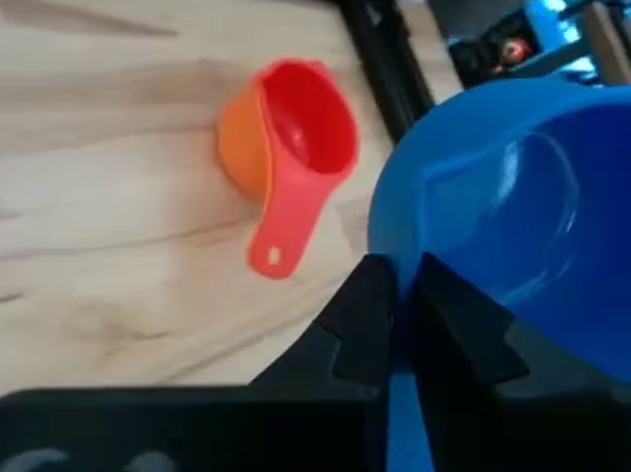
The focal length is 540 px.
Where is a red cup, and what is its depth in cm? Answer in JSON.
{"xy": [306, 142], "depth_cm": 37.9}
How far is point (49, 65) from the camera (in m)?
0.279
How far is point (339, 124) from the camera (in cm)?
37.2
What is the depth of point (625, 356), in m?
0.129
